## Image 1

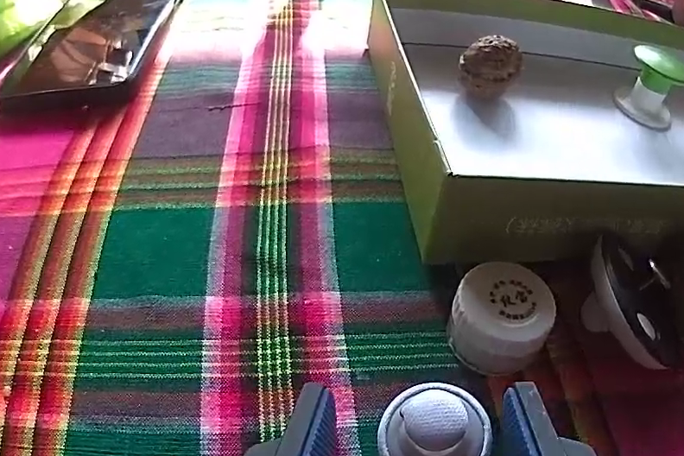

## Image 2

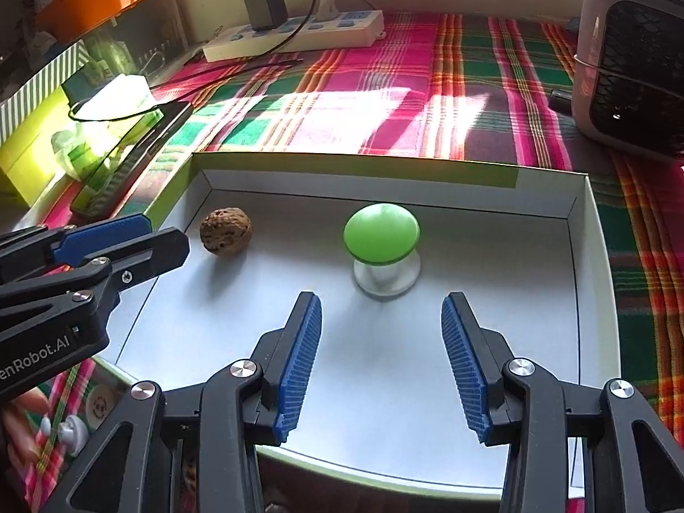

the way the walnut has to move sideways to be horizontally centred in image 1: left.
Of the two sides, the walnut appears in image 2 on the left.
